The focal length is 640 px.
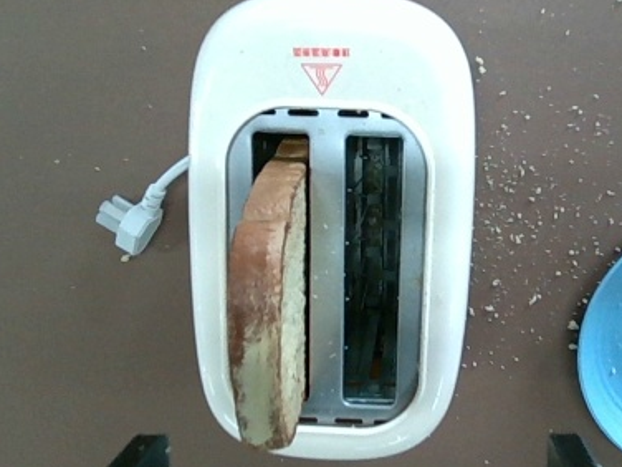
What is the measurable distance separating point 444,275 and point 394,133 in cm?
6.7

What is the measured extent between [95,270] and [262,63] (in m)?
0.273

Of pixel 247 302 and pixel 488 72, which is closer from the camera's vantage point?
pixel 247 302

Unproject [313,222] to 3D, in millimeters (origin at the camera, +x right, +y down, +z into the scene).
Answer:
(2, -5, 293)

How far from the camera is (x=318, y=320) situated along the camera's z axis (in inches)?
11.93

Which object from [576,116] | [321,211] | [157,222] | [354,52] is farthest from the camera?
[157,222]

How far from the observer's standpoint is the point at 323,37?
0.873ft

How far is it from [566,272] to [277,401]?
275 mm

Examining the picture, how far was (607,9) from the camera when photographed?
389mm

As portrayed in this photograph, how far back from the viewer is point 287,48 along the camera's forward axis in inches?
10.60

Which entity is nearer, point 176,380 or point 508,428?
point 508,428

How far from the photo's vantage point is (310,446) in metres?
0.316

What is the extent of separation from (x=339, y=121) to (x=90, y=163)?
0.253 m

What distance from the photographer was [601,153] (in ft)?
1.347

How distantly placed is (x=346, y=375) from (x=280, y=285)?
0.334ft

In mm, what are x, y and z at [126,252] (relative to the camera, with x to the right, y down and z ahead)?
(-130, 13, 482)

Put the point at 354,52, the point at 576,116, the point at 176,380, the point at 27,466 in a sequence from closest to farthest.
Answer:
the point at 354,52 < the point at 576,116 < the point at 176,380 < the point at 27,466

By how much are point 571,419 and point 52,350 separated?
0.391 m

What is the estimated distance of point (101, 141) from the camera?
0.465 m

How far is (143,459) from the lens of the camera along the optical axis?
0.471 feet

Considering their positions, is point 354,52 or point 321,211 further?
point 321,211

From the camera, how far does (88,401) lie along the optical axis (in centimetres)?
51.7

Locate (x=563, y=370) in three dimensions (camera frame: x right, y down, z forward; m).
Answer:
(0.184, 0.100, 0.452)
